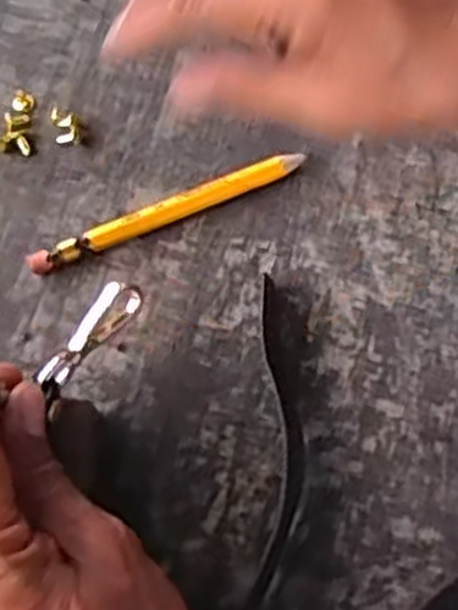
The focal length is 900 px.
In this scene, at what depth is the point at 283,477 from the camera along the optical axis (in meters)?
0.352

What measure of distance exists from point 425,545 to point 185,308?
0.421 ft

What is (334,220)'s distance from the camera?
1.256 ft

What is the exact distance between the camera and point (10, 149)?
1.312ft

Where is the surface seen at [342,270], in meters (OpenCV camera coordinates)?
(0.048, -0.015, 0.376)

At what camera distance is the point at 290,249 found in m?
0.380

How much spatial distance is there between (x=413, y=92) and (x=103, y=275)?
159 mm

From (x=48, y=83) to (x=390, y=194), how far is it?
0.543 feet

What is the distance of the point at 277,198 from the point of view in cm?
38.6

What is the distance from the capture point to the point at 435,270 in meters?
0.373

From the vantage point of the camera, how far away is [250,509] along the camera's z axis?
34.9 centimetres

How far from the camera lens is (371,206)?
15.14 inches

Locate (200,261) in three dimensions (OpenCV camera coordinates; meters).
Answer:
(-0.011, -0.019, 0.381)

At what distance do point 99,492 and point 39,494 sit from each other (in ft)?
0.192

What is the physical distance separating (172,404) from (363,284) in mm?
90

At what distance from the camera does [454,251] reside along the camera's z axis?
1.229 feet

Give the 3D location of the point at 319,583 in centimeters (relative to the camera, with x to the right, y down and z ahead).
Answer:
(3.3, 9.7, 34.1)
